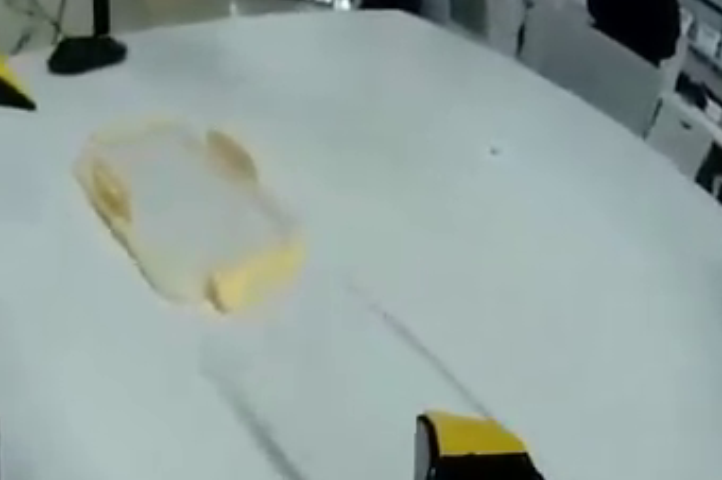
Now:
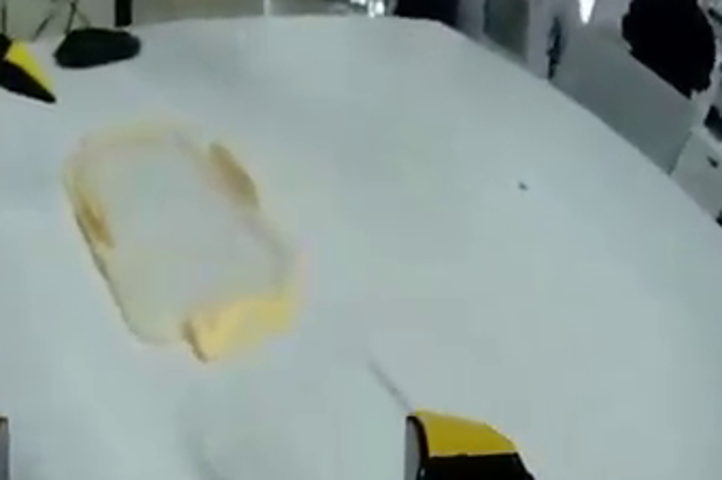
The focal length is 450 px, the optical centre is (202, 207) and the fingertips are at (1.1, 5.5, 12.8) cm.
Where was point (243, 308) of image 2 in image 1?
[256, 269]
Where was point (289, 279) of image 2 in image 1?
[295, 243]
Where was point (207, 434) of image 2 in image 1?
[235, 378]
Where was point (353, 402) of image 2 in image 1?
[365, 344]
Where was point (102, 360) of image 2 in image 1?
[132, 321]
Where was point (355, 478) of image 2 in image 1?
[377, 409]
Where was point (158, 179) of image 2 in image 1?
[164, 163]
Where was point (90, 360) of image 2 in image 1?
[119, 322]
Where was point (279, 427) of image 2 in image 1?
[301, 368]
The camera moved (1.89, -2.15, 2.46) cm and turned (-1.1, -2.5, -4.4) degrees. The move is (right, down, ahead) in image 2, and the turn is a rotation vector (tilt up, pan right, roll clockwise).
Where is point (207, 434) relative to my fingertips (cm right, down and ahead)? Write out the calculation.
Match in image 1: (235, 378)
Lens distortion: too large to triangulate
Depth ~ 18.7 cm
Right of the camera ~ 0.2 cm
Down from the camera ~ 10.4 cm
From the fingertips = (right, down, depth) - fingertips = (0.2, 10.4, 18.7) - (1.1, 5.5, 12.8) = (-0.9, 4.9, 5.9) cm
Between the fingers? no
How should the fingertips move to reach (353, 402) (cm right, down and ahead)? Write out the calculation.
Match in image 1: (365, 344)
Lens distortion: too large to triangulate
Depth ~ 20.5 cm
Right of the camera ~ 7.7 cm
Down from the camera ~ 9.9 cm
From the fingertips = (right, down, depth) - fingertips = (7.7, 9.9, 20.5) - (1.1, 5.5, 12.8) = (6.6, 4.4, 7.7) cm
Between the fingers? no
